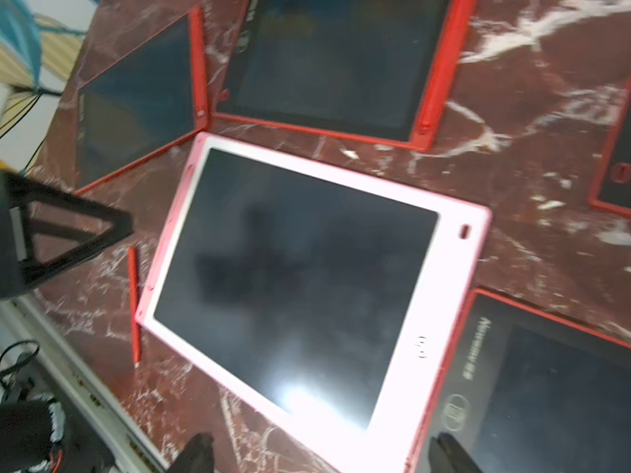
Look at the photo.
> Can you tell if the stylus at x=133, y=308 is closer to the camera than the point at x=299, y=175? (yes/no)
No
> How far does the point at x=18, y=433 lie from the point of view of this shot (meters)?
0.363 meters
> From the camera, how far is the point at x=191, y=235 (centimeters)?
36.4 centimeters
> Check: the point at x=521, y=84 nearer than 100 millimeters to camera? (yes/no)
No
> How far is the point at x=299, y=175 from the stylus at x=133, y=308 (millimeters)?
221 millimeters
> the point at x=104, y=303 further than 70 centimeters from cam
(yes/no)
No
